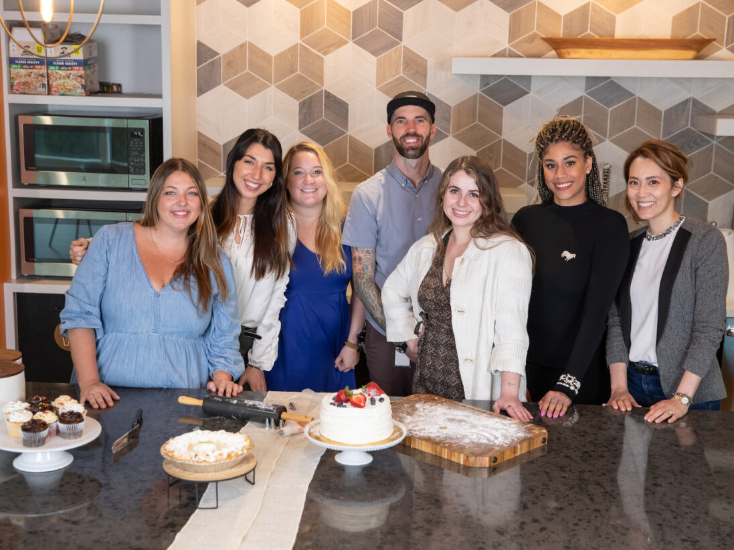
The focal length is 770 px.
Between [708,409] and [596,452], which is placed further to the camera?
[708,409]

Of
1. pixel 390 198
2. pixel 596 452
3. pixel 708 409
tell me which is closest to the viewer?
pixel 596 452

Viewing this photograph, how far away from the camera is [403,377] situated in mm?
2908

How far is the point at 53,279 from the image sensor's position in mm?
3296

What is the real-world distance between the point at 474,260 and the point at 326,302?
29.2 inches

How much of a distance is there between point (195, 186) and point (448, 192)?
2.41 ft

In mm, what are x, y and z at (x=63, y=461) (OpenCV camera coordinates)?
(-609, 374, 1533)

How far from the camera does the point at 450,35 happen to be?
355 centimetres

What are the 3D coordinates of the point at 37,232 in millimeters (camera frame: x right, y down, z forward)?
(-1393, -181, 3237)

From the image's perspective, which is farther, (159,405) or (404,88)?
(404,88)

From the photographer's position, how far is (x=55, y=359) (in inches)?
130

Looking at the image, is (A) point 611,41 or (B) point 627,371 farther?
(A) point 611,41

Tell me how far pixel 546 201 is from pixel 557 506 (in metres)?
1.23

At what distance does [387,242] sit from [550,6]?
1514 millimetres

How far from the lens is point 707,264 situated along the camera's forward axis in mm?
2137

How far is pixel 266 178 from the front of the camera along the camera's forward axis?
2552mm

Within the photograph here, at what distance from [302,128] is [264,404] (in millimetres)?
2125

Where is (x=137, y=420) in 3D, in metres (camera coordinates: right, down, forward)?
(-0.52, 0.33, 1.72)

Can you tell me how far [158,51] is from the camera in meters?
3.49

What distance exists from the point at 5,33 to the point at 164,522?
2.52 m

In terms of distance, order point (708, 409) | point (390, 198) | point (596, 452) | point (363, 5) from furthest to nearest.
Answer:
point (363, 5)
point (390, 198)
point (708, 409)
point (596, 452)

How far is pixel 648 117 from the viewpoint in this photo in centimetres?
358

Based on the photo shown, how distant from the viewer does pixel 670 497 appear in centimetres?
148
